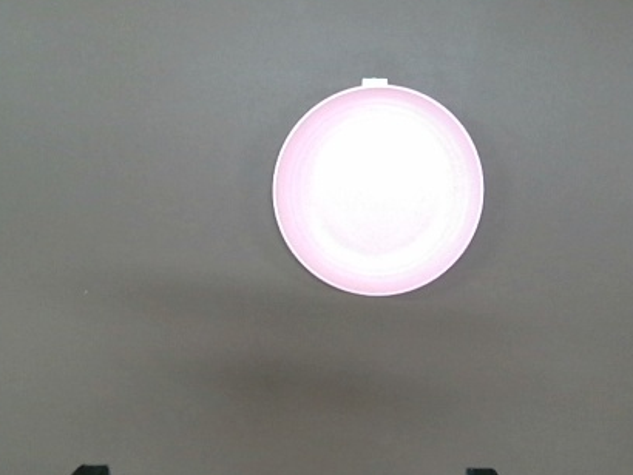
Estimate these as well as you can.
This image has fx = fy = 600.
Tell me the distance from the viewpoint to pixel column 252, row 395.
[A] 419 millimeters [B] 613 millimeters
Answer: [B]
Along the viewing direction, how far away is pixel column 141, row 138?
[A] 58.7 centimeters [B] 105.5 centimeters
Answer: [A]
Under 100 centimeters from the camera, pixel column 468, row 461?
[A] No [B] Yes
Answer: [B]
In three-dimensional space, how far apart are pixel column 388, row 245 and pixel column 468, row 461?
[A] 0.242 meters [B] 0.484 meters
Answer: [A]
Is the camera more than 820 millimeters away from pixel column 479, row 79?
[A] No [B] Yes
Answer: [A]
